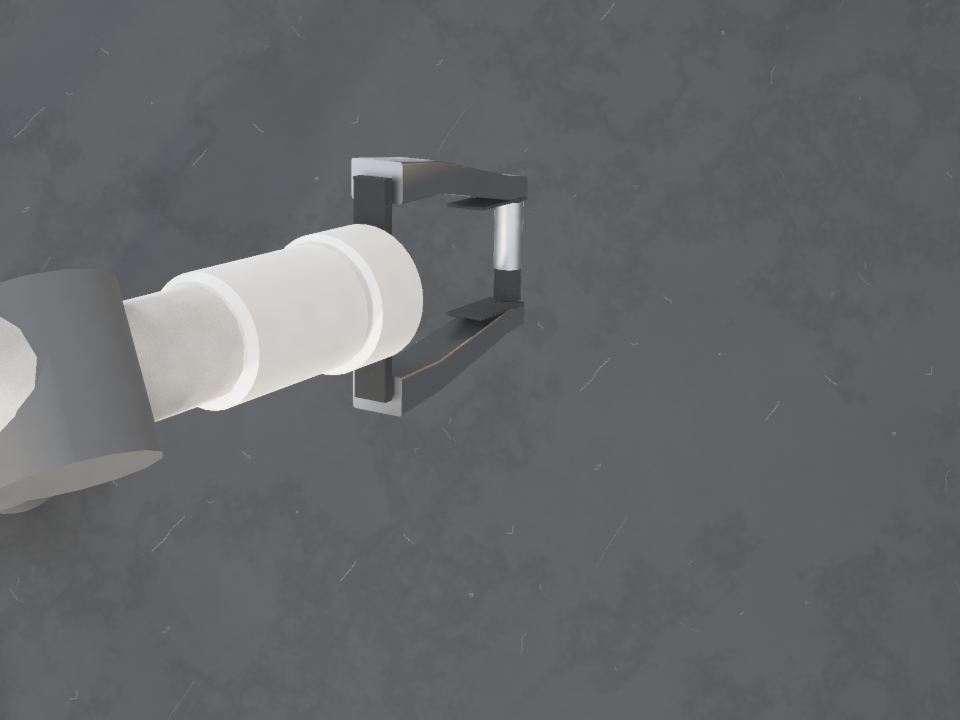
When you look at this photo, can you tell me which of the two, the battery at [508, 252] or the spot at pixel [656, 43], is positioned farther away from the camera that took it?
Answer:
spot at pixel [656, 43]
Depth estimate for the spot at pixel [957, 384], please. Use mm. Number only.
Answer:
857
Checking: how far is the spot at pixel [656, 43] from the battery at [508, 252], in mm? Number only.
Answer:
239
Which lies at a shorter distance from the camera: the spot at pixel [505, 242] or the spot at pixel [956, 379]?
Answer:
spot at pixel [505, 242]
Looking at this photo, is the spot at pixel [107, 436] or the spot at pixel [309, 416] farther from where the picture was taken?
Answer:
spot at pixel [309, 416]
